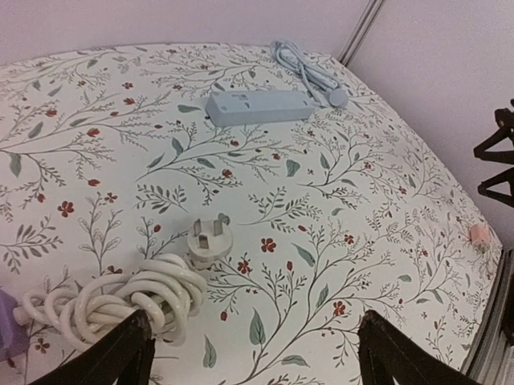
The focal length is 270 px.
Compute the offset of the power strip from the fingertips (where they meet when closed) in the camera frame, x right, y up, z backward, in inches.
-1.2, 6.1, -9.7

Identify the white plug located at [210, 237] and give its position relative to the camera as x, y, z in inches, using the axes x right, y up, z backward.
-1.3, -1.4, -7.9

